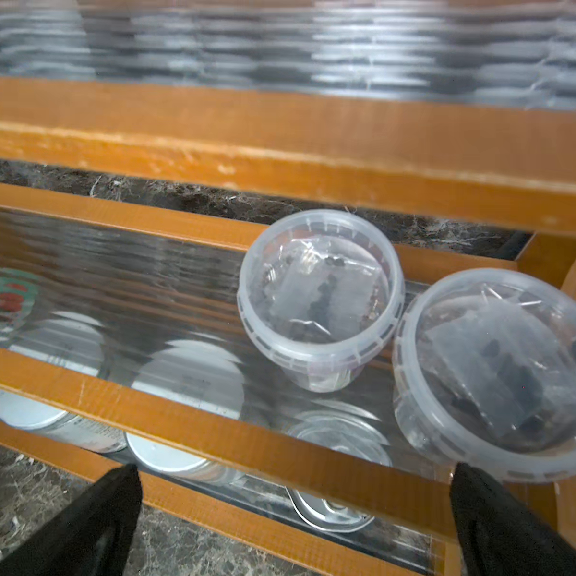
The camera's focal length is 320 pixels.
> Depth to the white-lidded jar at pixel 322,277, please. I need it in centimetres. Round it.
14 centimetres.
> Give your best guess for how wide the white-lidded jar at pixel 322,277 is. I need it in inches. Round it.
3 inches.
